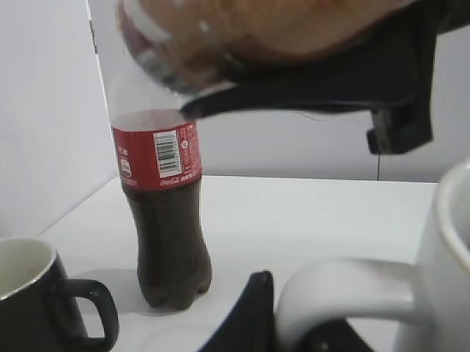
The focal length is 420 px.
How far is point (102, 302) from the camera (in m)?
0.263
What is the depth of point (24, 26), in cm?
44.6
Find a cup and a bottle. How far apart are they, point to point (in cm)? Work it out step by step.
Cup: pixel (467, 305), depth ≈ 6.7 cm
Bottle: pixel (156, 144), depth ≈ 29.2 cm
Difference across the image ≈ 12.2 cm
Depth difference = 29.2 - 6.7 = 22.5 cm
Distance = sqrt(difference across the image^2 + depth difference^2) = sqrt(12.2^2 + 22.5^2) = 25.6 cm
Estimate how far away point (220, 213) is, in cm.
51.5
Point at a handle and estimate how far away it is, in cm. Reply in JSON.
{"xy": [88, 290], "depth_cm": 26.2}
